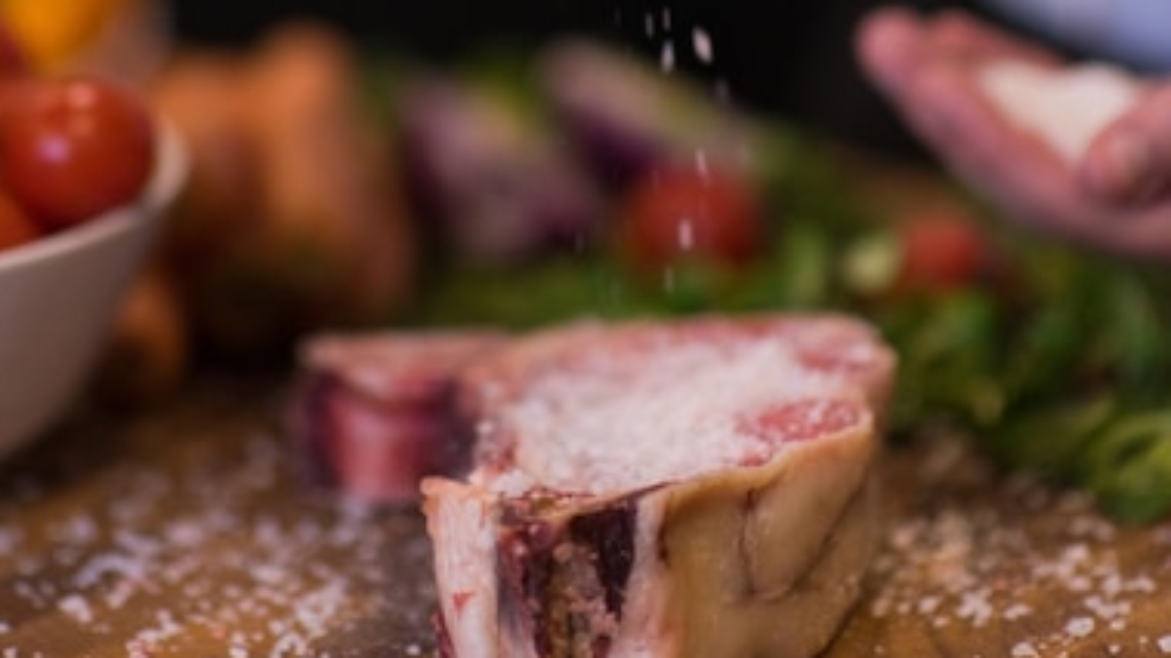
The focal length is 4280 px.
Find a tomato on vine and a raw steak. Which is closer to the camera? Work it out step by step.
Tomato on vine: at (69, 146), depth ≈ 111.5 cm
Raw steak: at (653, 508), depth ≈ 98.8 cm
Depths: 98.8 < 111.5
Answer: raw steak
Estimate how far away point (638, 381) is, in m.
1.097
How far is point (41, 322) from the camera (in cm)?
110.1
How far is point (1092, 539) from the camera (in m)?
1.096
